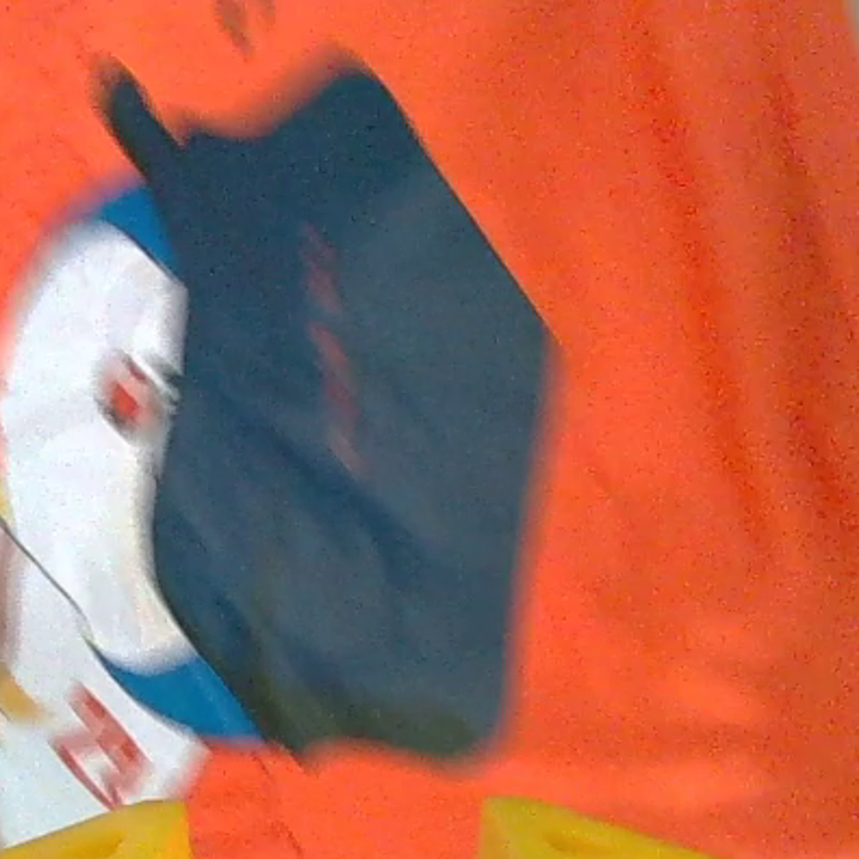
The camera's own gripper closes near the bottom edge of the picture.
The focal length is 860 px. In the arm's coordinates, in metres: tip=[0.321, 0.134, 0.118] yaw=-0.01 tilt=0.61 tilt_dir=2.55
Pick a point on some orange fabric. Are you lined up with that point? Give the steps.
Orange fabric: at (768, 649)
Where the gripper would land if it went straight down: (580, 620)
Offset right in the image ~ 0.037 m
Offset up in the image ~ -0.002 m
Image right, in the arm's axes = (cos(yaw), sin(yaw)) = (cos(-0.01), sin(-0.01)) = (1.000, -0.010)
Image up, in the arm's axes = (-sin(yaw), cos(yaw)) = (0.010, 1.000)
Move = offset right * image right + offset up * image up = 0.037 * (1.000, -0.010) + (-0.002) * (0.010, 1.000) = (0.037, -0.002) m
New position = tip + move = (0.321, 0.134) + (0.037, -0.002) = (0.358, 0.132) m
Length of the move = sqrt(0.037**2 + (-0.002)**2) = 0.037 m
Lined up (within 0.02 m)? 0.037 >= 0.02, so no
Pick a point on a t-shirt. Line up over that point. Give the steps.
T-shirt: at (354, 419)
Where the gripper would land if it went straight down: (580, 620)
Offset right in the image ~ -0.054 m
Offset up in the image ~ 0.043 m
Image right, in the arm's axes = (cos(yaw), sin(yaw)) = (cos(-0.01), sin(-0.01)) = (1.000, -0.010)
Image up, in the arm's axes = (-sin(yaw), cos(yaw)) = (0.010, 1.000)
Move = offset right * image right + offset up * image up = -0.054 * (1.000, -0.010) + 0.043 * (0.010, 1.000) = (-0.054, 0.044) m
New position = tip + move = (0.321, 0.134) + (-0.054, 0.044) = (0.267, 0.178) m
Length of the move = sqrt((-0.054)**2 + 0.044**2) = 0.070 m
Lined up to begin with (within 0.02 m)? 0.070 >= 0.02, so no
